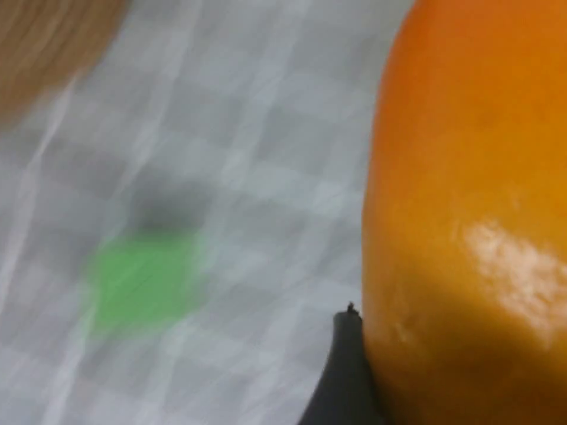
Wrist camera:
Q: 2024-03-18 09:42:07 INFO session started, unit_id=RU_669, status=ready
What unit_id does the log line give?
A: The log line gives the unit_id as RU_669.
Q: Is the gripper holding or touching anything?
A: It isn't clear, though a shiny rounded orange thing fills the right side close to the camera, beside a dark part that may belong to the gripper.
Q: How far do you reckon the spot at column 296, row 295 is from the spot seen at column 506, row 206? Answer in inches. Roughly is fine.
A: 7in.
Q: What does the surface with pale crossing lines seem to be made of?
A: It seems to be made of woven fabric.
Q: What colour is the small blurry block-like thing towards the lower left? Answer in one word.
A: Green
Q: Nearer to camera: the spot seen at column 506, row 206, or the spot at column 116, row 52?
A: The spot seen at column 506, row 206.
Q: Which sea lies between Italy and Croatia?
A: The Adriatic Sea lies between Italy and Croatia.
